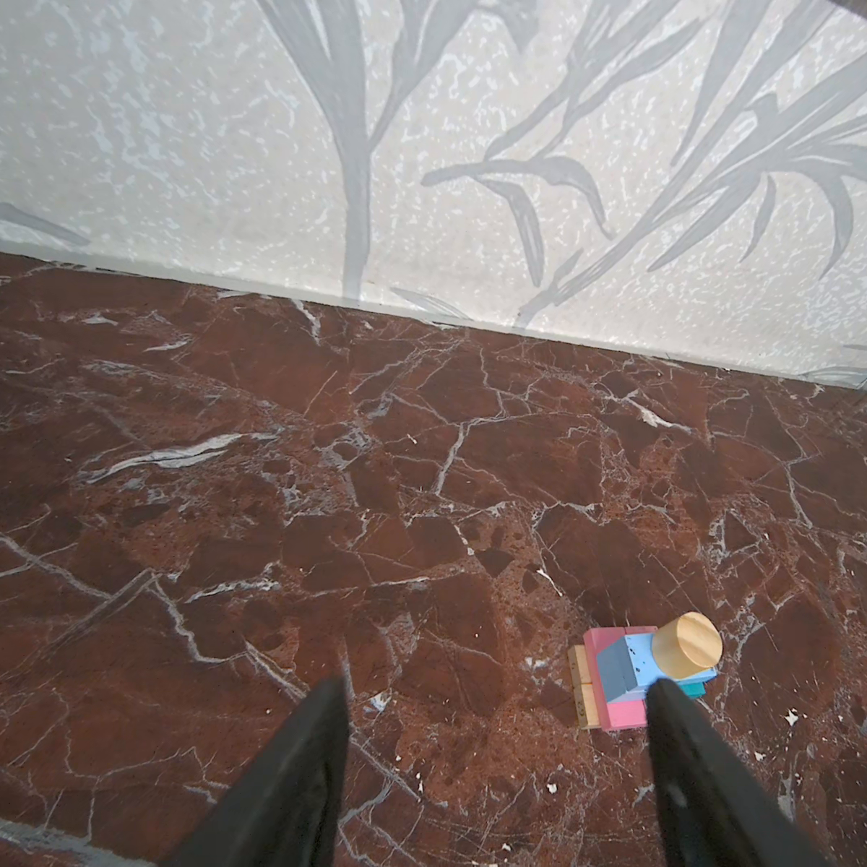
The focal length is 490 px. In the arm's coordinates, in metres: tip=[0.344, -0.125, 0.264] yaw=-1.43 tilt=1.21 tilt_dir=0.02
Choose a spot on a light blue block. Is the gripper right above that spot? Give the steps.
Light blue block: pixel (627, 665)
Going straight down, the gripper lands at: (360, 833)
Gap right in the picture: about 0.145 m
Gap up in the picture: about 0.075 m
Picture right, in the arm's axes = (cos(yaw), sin(yaw)) = (cos(-1.43), sin(-1.43)) = (0.140, -0.990)
Picture up, in the arm's axes = (-sin(yaw), cos(yaw)) = (0.990, 0.140)
Move = gap right * picture right + gap up * picture up = 0.145 * (0.140, -0.990) + 0.075 * (0.990, 0.140) = (0.095, -0.133) m
Goal = tip + move = (0.344, -0.125) + (0.095, -0.133) = (0.439, -0.258) m
Distance to move = sqrt(0.095^2 + (-0.133)^2) = 0.163 m
Lined up (within 0.02 m)? 0.163 >= 0.02, so no
